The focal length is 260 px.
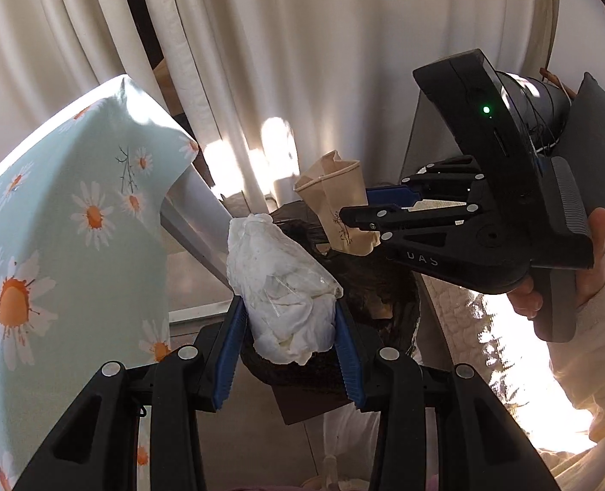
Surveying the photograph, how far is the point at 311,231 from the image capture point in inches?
15.32

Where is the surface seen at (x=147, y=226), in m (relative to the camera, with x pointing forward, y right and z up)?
(0.233, -0.155, 0.018)

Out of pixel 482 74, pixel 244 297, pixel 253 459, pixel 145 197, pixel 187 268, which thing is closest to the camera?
pixel 482 74

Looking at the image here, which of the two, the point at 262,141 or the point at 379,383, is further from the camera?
the point at 262,141

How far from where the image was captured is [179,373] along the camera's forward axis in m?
0.065

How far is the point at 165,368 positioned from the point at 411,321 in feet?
0.948

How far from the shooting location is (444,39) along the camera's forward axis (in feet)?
1.579

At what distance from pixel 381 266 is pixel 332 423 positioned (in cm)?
50.5

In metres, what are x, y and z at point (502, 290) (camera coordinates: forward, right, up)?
(0.088, 0.086, -0.020)

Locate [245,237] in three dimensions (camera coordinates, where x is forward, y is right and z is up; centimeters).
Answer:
(12.7, -2.8, 0.4)

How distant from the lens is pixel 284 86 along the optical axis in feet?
1.955

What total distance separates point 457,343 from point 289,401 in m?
0.400

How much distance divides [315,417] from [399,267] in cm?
52.7

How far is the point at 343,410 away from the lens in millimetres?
628

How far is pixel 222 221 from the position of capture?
468 millimetres

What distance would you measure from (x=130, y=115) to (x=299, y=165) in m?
0.683

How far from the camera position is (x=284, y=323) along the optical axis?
10.2cm

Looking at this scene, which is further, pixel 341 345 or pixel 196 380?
pixel 341 345

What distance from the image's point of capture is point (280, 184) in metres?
0.864

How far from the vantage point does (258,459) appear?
0.565 meters

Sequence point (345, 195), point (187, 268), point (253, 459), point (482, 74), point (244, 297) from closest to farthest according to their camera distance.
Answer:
point (482, 74) → point (244, 297) → point (345, 195) → point (253, 459) → point (187, 268)

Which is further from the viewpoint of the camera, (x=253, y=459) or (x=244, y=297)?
(x=253, y=459)

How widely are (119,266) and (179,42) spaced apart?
0.539 m
